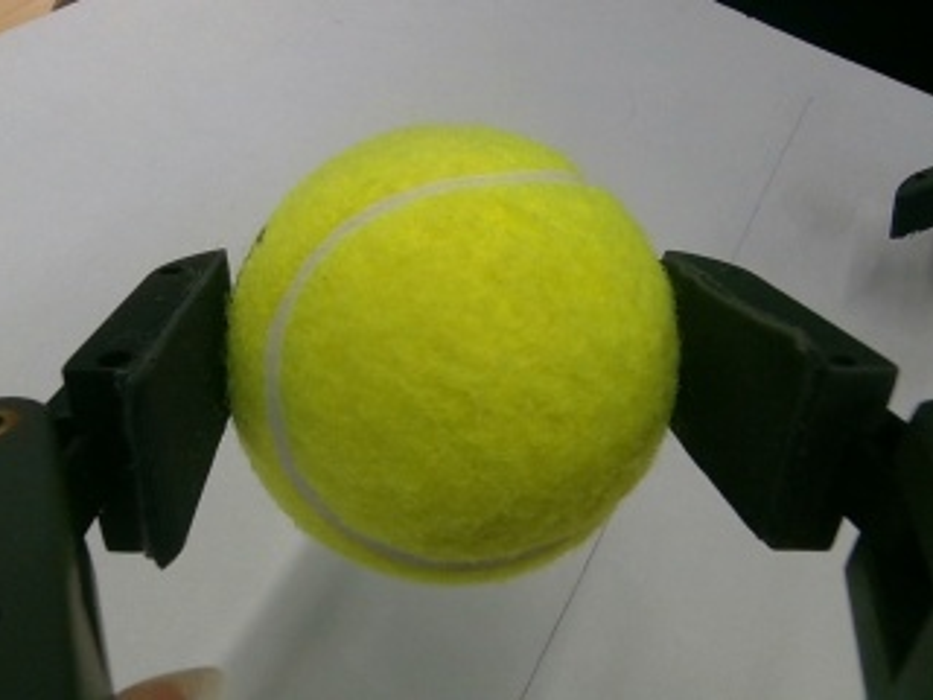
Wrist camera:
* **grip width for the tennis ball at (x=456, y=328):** 6.3 cm.
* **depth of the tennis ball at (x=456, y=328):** 7.9 cm.
